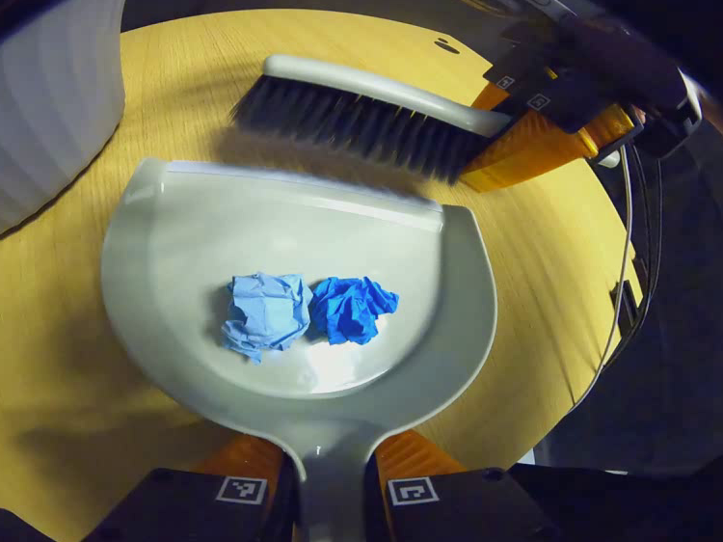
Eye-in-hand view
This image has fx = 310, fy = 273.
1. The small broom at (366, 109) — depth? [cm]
12.6 centimeters
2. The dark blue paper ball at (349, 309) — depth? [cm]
14.1 centimeters
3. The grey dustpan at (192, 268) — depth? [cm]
14.2 centimeters
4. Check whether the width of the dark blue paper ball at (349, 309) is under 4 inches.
yes
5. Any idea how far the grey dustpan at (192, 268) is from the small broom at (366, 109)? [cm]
12.7 centimeters
